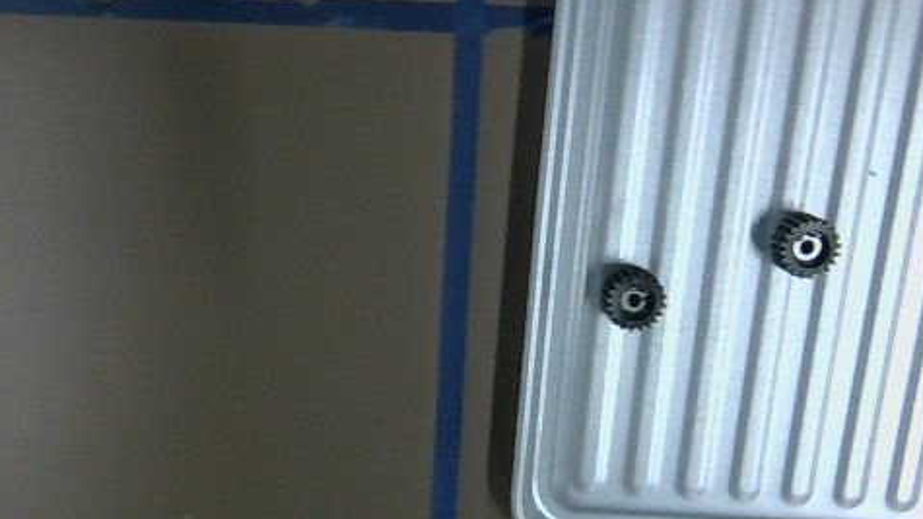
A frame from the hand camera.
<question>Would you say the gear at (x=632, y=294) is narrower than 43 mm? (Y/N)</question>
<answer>Y</answer>
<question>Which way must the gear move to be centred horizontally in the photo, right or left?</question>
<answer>left</answer>
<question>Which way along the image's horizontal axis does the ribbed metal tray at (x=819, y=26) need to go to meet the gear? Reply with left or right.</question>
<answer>left</answer>
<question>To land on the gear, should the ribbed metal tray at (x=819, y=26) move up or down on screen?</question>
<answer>down</answer>
